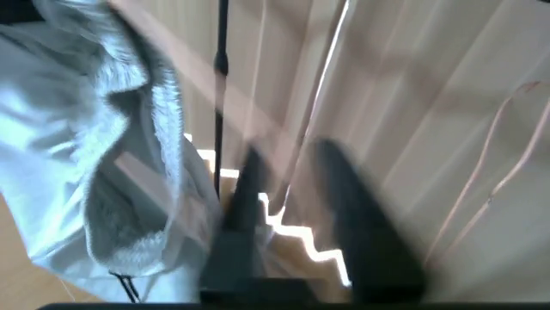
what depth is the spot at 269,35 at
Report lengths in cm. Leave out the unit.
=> 72.4
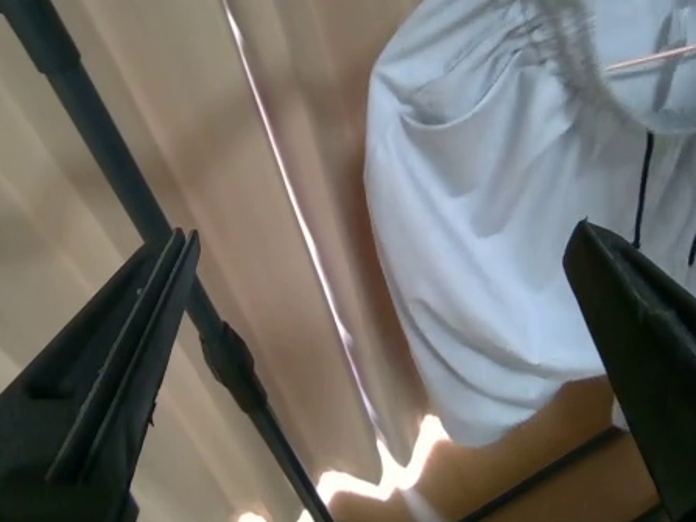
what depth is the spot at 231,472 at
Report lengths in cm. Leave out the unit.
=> 84.9
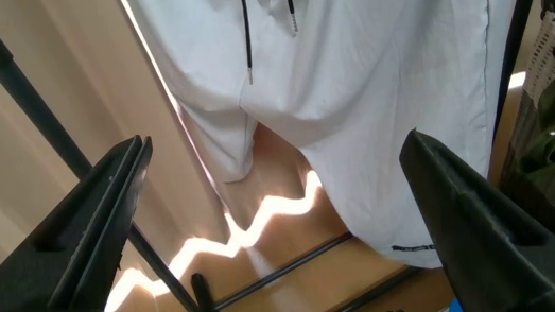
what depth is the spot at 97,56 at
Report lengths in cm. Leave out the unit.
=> 55.7
